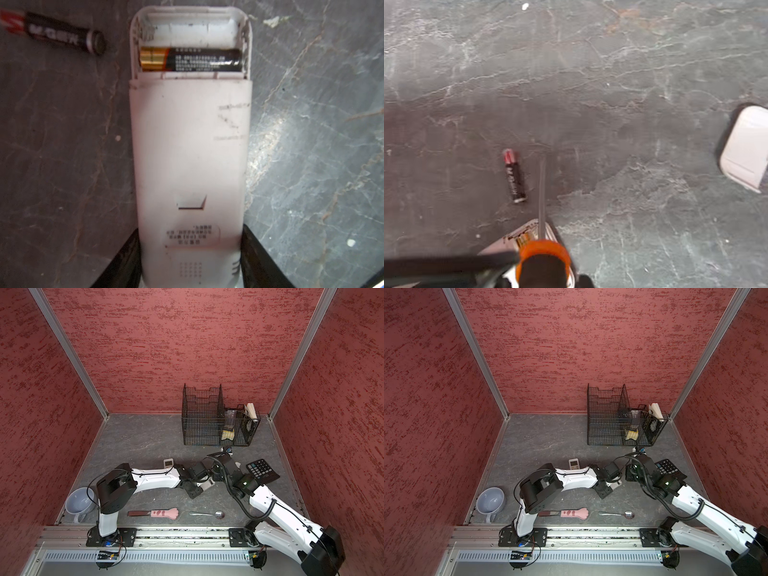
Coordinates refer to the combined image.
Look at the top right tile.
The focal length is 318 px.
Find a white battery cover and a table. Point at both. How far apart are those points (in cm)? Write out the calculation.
White battery cover: at (751, 146), depth ≈ 22.8 cm
Table: at (637, 86), depth ≈ 26.5 cm
Gap in the image plane ≈ 8.2 cm
Depth gap = 26.5 − 22.8 = 3.7 cm
Straight-line distance = √(gap in the image plane² + depth gap²) = √(8.2² + 3.7²) = 9.0 cm
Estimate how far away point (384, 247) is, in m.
0.267
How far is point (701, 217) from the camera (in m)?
0.227
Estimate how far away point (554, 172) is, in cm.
25.8
